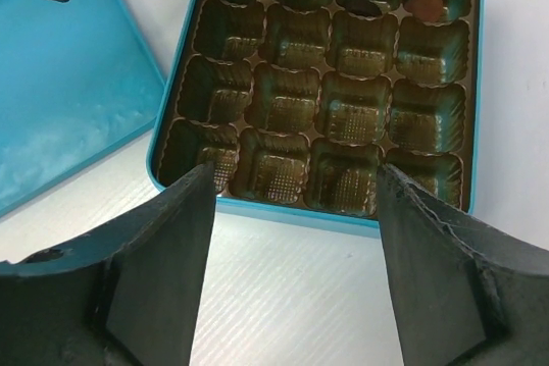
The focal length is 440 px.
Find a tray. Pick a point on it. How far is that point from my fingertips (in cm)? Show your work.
Where the fingertips would meet: pixel (294, 172), depth ≈ 15.0 cm
Tray: pixel (320, 91), depth ≈ 28.7 cm
Ahead = object depth - fingertip depth = 28.7 - 15.0 = 13.7 cm
Right of the fingertips ≈ 1.6 cm
Down from the fingertips ≈ -3.7 cm
Distance = √(ahead² + right² + down²) = √(13.7² + 1.6² + (-3.7)²) = 14.3 cm
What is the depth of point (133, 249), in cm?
7.8
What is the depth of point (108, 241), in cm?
8.3
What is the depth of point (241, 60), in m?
0.283
